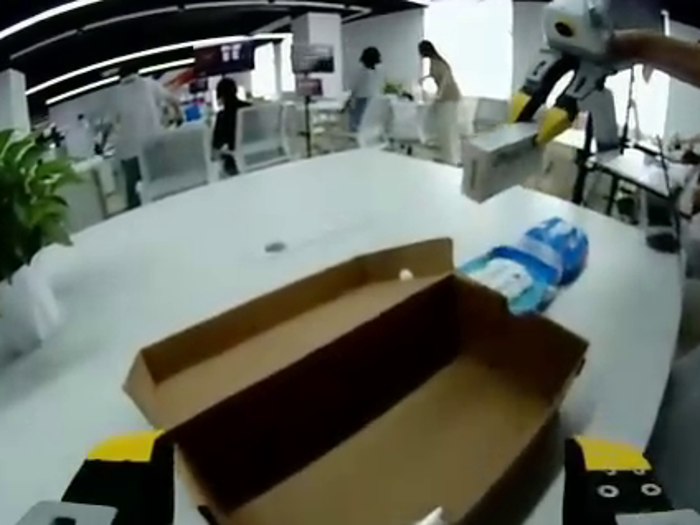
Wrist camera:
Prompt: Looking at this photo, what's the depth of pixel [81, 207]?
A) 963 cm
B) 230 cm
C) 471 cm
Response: B) 230 cm

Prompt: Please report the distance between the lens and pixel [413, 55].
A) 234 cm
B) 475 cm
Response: B) 475 cm

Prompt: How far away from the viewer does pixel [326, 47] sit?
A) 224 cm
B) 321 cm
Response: B) 321 cm

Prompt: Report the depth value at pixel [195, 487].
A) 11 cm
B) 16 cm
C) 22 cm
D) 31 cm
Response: B) 16 cm

